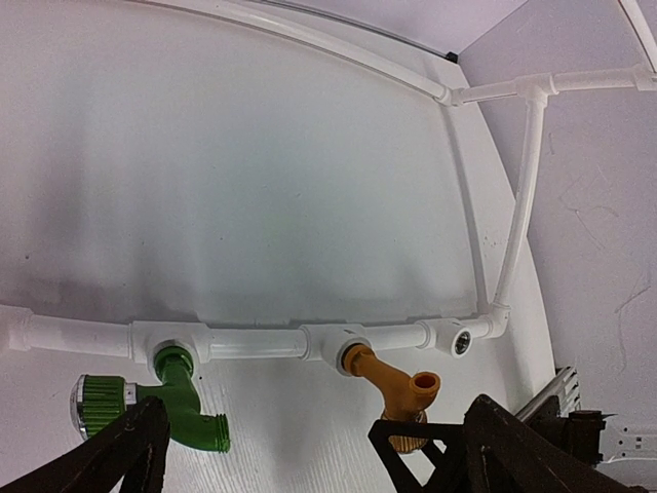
(1) does the camera sit more than 430 mm from the point at (102, 233)
Solution: No.
(2) does the camera sit more than 600 mm from the empty threaded socket located at (460, 339)
Solution: No.
(3) does the camera sit more than 140 mm from the point at (81, 152)
Solution: Yes.
(4) does the camera sit more than 800 mm from the point at (278, 235)
Solution: No.
(5) does the camera sit more than 400 mm from the point at (240, 459)
Solution: No.
(6) does the camera sit more than 210 mm from the point at (407, 311)
Solution: Yes.
(7) How far is the point at (48, 91) from where the picture was taken?
Solution: Approximately 266 mm.
